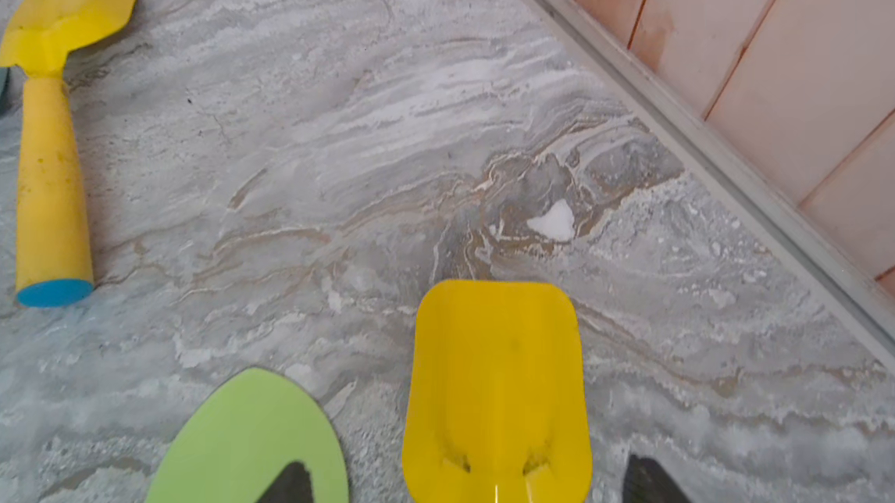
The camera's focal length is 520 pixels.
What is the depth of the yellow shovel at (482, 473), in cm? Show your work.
Actual size ≈ 6.4 cm
Edge pixels: (404, 473), (592, 473)
Size in pixels = 592 - 404 = 188 px
Depth = focal length * actual size / size in pixels = 520 * 6.4 / 188 = 17.7 cm
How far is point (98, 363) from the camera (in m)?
0.218
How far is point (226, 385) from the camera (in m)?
0.213
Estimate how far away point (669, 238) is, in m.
0.238
